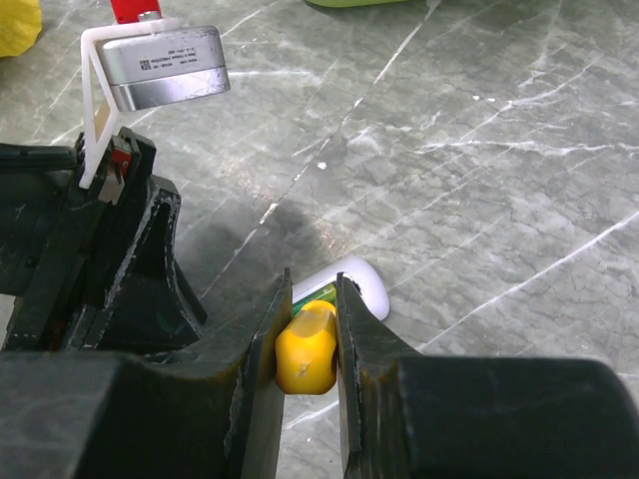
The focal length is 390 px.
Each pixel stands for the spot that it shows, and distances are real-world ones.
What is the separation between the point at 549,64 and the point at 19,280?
1.118 ft

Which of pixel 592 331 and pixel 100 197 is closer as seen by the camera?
pixel 100 197

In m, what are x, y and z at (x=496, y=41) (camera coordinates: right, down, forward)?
(0.127, -0.147, 0.291)

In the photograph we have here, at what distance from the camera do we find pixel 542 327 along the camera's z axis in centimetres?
23.8

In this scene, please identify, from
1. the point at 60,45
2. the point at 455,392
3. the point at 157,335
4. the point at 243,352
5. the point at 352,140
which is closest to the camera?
the point at 455,392

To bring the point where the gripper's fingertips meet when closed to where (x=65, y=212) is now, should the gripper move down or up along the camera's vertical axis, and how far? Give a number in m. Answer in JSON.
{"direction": "up", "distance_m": 0.028}

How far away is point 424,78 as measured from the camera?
29.0cm

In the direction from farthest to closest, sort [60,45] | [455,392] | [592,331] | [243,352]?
[60,45]
[592,331]
[243,352]
[455,392]

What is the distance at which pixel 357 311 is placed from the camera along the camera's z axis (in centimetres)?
10.6

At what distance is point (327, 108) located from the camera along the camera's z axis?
293 mm

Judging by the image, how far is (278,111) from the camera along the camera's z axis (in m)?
0.297

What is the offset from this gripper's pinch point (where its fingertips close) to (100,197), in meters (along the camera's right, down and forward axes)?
(-0.081, -0.034, 0.000)

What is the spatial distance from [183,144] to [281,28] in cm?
12.3

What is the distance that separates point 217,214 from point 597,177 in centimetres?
26.0

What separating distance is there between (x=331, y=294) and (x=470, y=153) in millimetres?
138

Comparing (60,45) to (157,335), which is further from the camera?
(60,45)

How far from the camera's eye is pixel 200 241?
278 millimetres

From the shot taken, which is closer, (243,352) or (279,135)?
(243,352)

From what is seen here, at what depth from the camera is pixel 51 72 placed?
333mm

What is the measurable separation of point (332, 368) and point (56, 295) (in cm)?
11.7

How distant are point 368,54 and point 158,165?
18.2cm

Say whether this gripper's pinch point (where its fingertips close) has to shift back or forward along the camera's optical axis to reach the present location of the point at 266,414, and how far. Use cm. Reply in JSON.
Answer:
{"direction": "back", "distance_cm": 4.7}

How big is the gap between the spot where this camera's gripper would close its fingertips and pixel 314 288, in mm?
93

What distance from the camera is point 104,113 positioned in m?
0.147

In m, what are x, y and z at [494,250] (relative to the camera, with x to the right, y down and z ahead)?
(0.108, 0.009, 0.253)

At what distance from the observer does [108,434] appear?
0.119ft

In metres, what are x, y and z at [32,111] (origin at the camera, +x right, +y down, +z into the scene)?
(-0.246, -0.106, 0.325)
